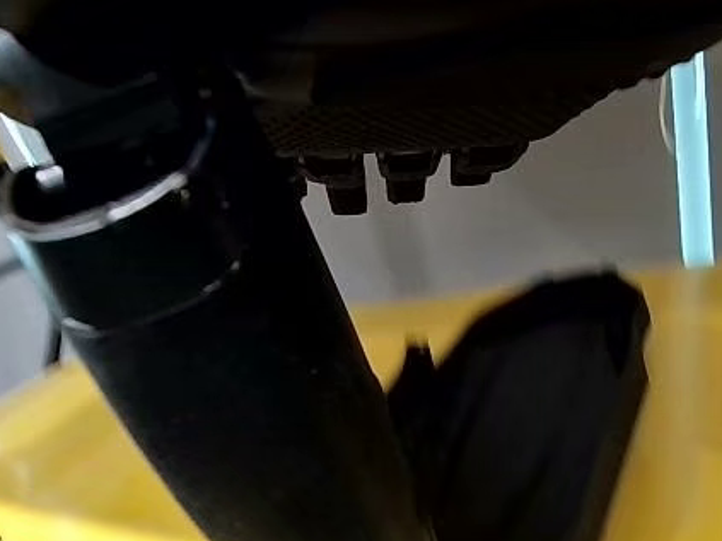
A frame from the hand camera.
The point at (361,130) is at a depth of 7.0 cm.
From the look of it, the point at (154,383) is 6.6 cm from the camera.
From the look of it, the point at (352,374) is 7.9 cm from the camera.
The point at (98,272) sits 6.0 cm from the camera.
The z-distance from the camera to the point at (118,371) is 6.6 cm.
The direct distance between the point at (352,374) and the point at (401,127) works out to 3.6 cm.
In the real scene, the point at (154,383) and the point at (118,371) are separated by 0.5 cm, point to point.
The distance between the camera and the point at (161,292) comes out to 6.1 cm.
